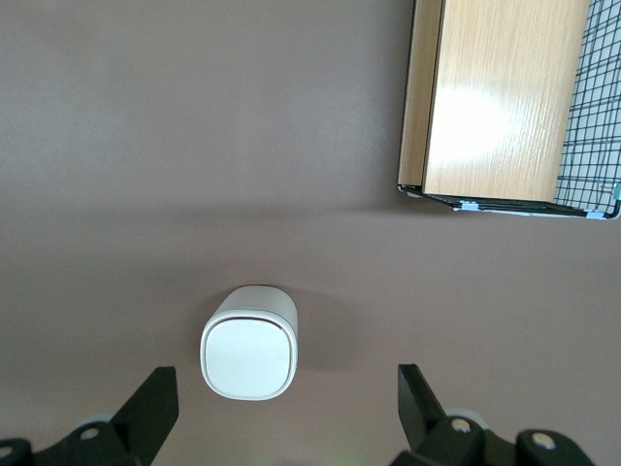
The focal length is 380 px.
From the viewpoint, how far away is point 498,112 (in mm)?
421

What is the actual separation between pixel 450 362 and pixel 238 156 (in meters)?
0.50

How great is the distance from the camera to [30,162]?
58.7 centimetres

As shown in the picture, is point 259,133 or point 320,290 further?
point 320,290

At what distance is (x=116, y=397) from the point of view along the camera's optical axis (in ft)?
2.18

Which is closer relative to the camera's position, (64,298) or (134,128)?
(134,128)

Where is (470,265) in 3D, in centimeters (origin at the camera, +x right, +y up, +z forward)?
(25.5, -5.2, 61.2)

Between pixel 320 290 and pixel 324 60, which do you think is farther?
pixel 320 290

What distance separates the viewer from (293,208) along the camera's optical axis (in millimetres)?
597

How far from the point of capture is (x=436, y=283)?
618 mm

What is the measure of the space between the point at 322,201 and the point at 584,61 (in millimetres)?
365

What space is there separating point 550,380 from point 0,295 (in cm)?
96.3

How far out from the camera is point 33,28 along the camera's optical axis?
55.0 centimetres

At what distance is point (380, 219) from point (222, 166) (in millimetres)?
263

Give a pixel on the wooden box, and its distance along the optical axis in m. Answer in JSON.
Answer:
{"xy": [500, 96], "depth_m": 0.417}

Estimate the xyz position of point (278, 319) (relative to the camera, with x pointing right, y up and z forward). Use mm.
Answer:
(-49, -117, 506)

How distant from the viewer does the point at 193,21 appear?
21.48 inches

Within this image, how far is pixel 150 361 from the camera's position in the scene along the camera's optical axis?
0.65m
